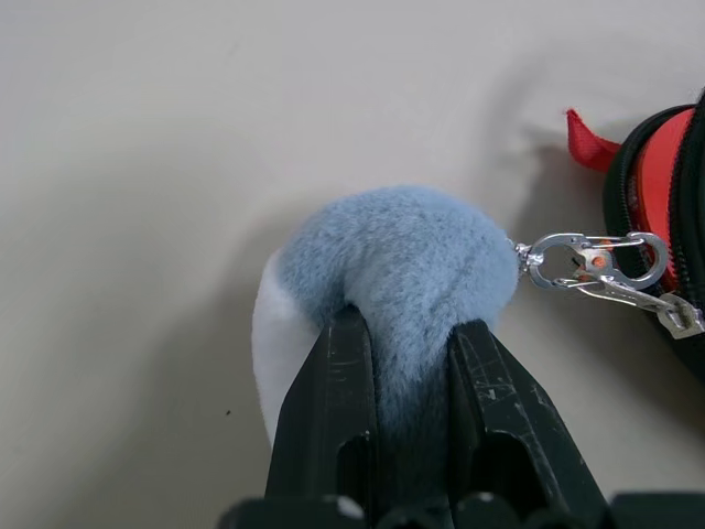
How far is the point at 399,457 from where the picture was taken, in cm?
7.2 cm
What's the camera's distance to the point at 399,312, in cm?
7.7 cm
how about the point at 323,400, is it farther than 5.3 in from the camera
No
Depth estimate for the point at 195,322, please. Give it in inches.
5.3 in
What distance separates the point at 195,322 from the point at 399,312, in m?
0.080 m
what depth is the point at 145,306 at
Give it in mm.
134 mm
